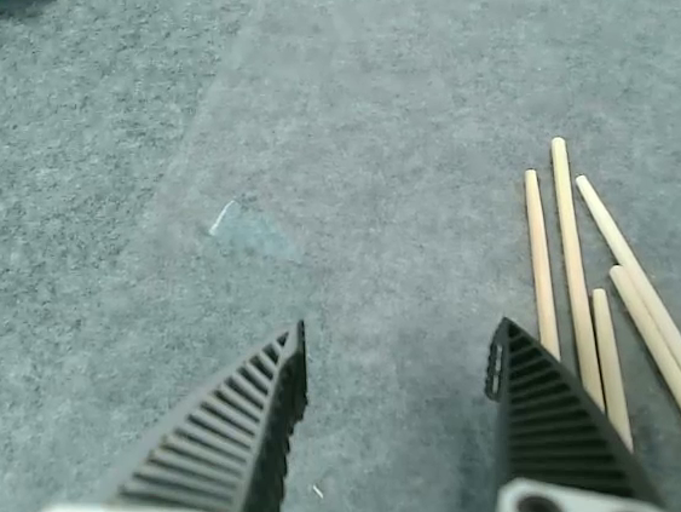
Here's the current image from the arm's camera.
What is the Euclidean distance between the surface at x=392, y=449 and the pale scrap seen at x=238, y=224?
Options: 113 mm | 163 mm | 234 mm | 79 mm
113 mm
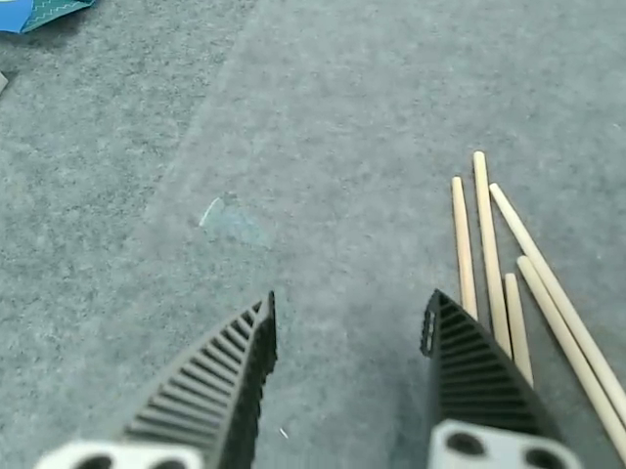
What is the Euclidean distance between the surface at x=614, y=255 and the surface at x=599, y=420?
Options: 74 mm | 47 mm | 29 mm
74 mm
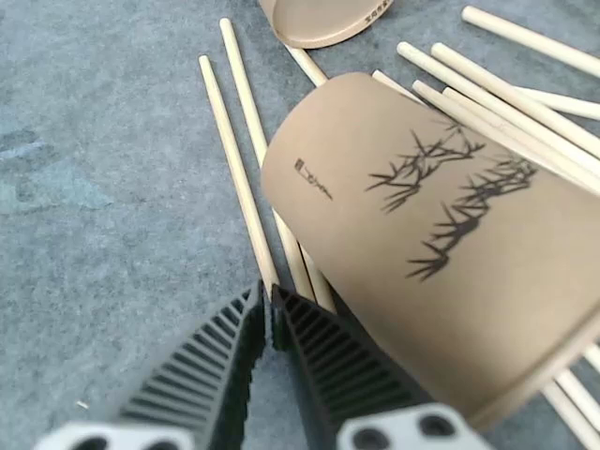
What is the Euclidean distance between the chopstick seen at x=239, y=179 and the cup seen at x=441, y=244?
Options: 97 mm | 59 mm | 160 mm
97 mm
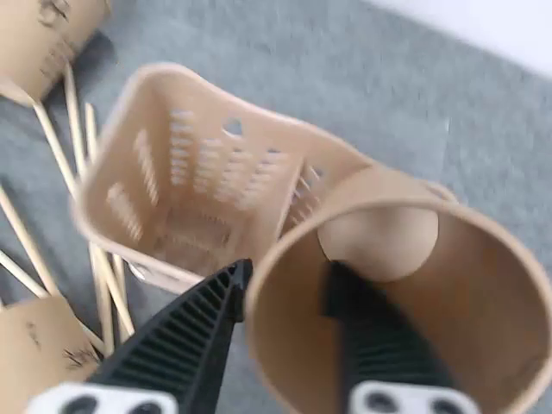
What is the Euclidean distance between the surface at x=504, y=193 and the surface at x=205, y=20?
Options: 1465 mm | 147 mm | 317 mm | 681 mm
317 mm
